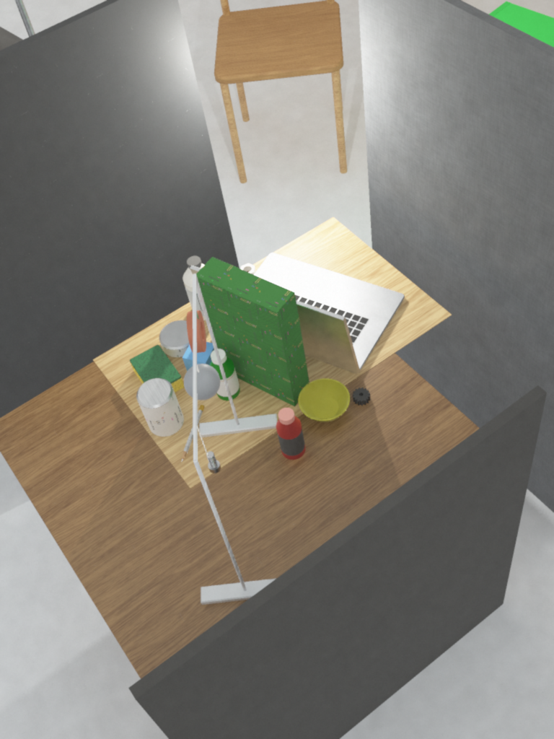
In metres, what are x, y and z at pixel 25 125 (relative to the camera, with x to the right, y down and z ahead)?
(-0.516, -0.500, 1.751)

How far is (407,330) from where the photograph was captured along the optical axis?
6.058ft

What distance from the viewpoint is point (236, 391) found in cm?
178.5

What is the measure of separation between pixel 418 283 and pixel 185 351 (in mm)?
692

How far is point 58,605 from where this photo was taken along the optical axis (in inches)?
89.45

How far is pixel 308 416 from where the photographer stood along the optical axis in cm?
170.1

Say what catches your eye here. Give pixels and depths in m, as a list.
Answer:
- can [160,407]: 1.674 m
- bolt [213,463]: 1.307 m

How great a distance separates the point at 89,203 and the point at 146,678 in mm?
1142

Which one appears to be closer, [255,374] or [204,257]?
[255,374]

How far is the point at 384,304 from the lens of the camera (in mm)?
1883

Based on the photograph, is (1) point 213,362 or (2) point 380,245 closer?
(1) point 213,362

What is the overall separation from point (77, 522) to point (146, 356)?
389 mm

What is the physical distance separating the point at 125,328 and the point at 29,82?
75.0 centimetres

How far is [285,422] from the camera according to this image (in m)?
1.597

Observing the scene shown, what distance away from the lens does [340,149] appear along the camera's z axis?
10.180ft

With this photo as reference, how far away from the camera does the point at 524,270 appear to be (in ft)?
5.825

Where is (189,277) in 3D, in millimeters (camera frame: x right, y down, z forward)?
(-190, -200, 1852)

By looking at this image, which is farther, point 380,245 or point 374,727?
point 380,245
